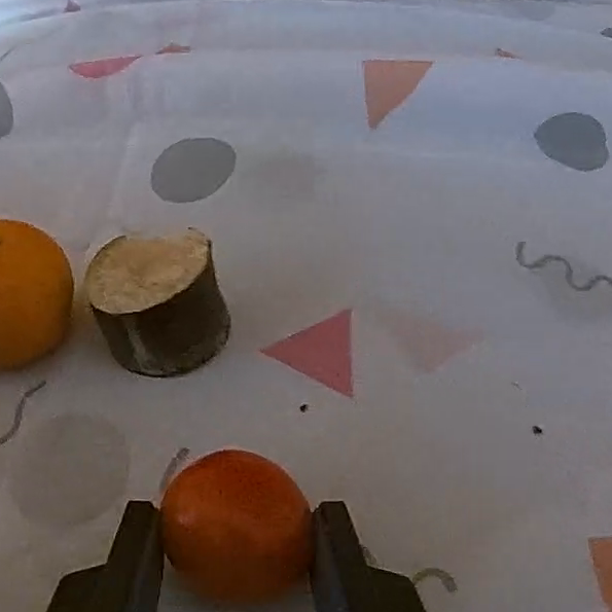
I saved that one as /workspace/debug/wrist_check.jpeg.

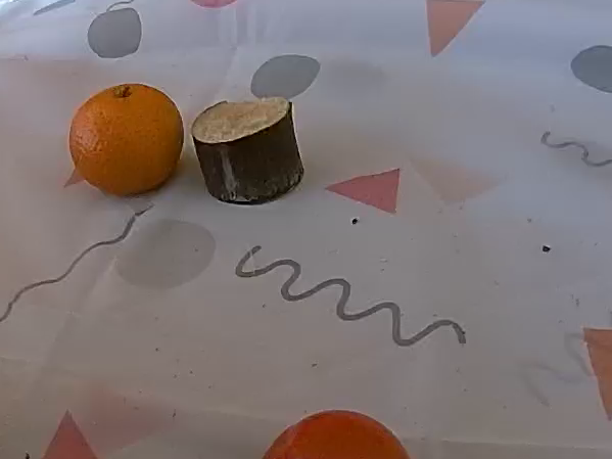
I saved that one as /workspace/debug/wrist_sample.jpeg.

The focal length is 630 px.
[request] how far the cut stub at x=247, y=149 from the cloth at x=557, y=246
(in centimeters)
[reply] 9.7
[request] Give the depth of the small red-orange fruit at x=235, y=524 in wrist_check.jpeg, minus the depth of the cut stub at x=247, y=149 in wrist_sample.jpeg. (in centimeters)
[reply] -8.0
